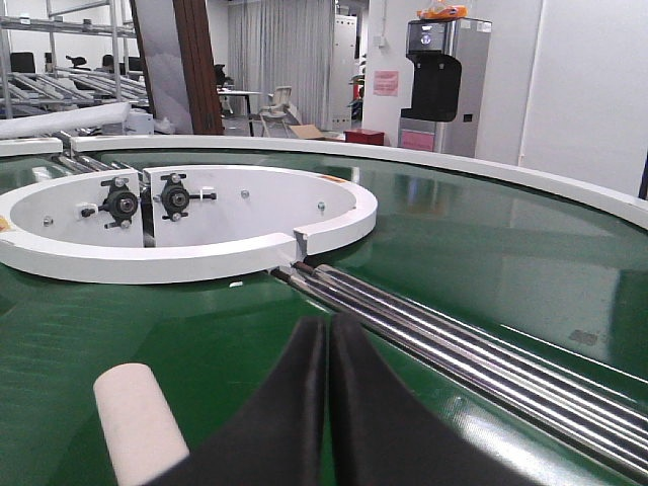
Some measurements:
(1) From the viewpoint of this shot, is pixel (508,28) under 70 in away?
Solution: no
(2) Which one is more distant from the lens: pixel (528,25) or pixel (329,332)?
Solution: pixel (528,25)
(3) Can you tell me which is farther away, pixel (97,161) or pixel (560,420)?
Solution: Pixel (97,161) is farther.
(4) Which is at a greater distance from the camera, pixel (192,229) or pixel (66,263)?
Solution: pixel (192,229)
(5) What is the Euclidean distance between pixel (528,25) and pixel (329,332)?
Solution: They're about 150.6 in apart.
